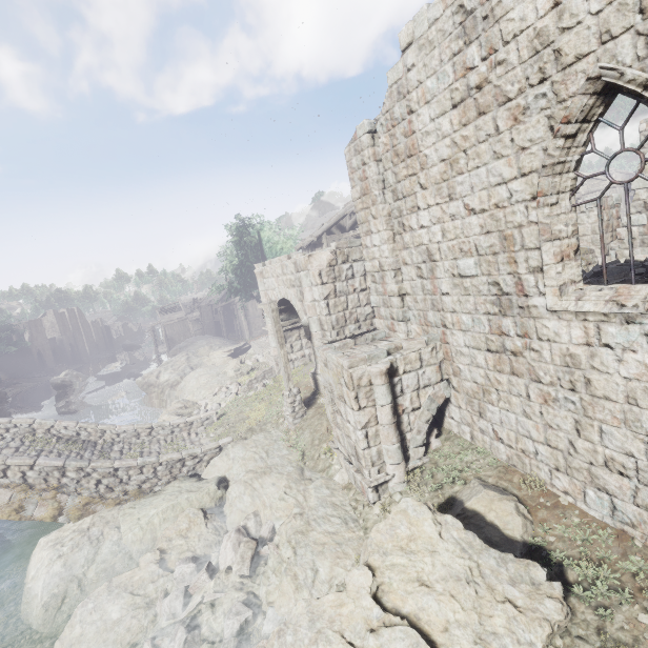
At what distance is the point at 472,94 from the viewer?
20.2 feet

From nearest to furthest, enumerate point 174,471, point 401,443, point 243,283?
point 401,443 < point 174,471 < point 243,283

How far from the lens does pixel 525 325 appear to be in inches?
252

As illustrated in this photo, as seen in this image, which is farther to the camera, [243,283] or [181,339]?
[181,339]

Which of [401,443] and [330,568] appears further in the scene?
[401,443]

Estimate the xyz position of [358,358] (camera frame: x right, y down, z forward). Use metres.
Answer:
(0.79, 0.79, 7.80)

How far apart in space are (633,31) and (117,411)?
36.4 metres

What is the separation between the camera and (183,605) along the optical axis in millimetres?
7598

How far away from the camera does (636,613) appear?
184 inches

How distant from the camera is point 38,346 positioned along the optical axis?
65376mm

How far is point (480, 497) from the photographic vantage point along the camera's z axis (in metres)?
6.58

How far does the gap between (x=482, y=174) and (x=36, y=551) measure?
1601cm

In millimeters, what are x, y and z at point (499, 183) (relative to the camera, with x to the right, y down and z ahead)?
(3218, -2578, 6173)

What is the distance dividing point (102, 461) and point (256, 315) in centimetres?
3209

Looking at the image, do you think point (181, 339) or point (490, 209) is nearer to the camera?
point (490, 209)

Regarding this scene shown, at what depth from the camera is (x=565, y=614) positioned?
4.07 meters

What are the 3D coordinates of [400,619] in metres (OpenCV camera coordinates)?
(0.99, 3.81, 4.37)

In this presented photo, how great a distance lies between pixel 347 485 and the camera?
30.8 feet

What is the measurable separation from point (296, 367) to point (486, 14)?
15928mm

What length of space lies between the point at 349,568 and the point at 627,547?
4.85 metres

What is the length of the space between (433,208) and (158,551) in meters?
11.2

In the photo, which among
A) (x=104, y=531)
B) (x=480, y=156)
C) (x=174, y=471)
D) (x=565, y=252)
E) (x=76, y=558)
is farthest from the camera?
(x=174, y=471)

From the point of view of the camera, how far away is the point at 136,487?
12.0 metres
